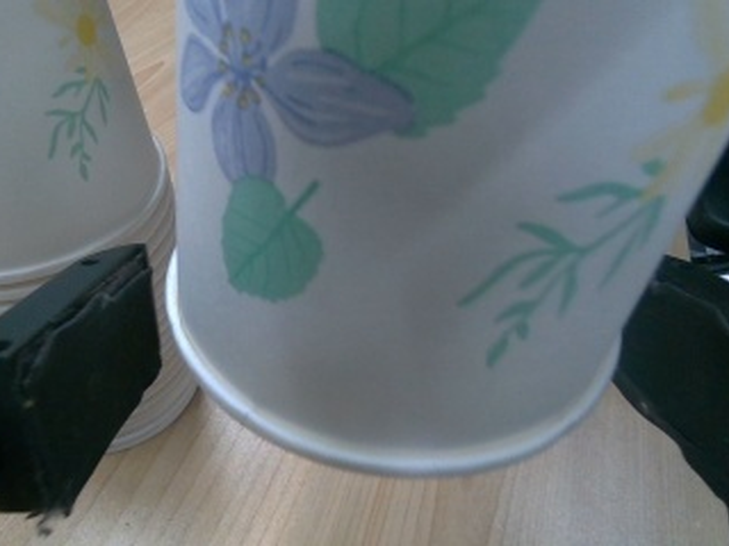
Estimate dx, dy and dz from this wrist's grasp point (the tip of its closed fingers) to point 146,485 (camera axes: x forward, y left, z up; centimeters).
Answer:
(6.0, 8.3, -7.3)

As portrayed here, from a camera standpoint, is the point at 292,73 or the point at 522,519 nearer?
the point at 292,73

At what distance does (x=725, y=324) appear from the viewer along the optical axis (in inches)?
2.59

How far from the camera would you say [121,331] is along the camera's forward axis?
7.6 cm

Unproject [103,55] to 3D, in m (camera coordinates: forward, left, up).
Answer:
(0.100, 0.054, 0.045)

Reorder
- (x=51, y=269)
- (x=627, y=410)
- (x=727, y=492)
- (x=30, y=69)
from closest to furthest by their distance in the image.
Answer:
(x=727, y=492), (x=30, y=69), (x=51, y=269), (x=627, y=410)

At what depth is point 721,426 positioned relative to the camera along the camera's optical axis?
66 millimetres

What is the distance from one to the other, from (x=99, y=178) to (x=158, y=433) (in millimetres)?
112

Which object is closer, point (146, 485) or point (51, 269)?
point (51, 269)

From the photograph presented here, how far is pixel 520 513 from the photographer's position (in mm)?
186

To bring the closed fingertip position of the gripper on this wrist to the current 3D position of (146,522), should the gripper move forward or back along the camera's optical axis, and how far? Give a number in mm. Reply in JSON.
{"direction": "forward", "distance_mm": 52}

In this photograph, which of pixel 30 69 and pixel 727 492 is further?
pixel 30 69

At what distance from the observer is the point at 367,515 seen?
177mm

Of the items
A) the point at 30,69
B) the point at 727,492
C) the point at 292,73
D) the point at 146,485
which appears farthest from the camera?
the point at 146,485

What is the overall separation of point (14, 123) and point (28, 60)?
0.039ft

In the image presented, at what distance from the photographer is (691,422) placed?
0.229 feet

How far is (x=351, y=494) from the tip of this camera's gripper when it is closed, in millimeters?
106

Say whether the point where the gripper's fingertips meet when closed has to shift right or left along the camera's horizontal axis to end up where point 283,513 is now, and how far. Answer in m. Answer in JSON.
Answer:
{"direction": "left", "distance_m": 0.035}

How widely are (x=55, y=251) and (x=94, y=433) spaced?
5.5 centimetres

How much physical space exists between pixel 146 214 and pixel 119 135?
0.02 m

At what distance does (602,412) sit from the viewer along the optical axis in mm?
220

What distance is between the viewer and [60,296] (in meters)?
0.07

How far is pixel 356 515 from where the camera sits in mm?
176

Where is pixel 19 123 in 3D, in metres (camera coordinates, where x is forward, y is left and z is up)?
(0.089, 0.064, 0.028)

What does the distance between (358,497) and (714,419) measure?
0.455ft

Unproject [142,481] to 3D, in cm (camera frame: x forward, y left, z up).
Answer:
(17.2, 7.9, -7.4)
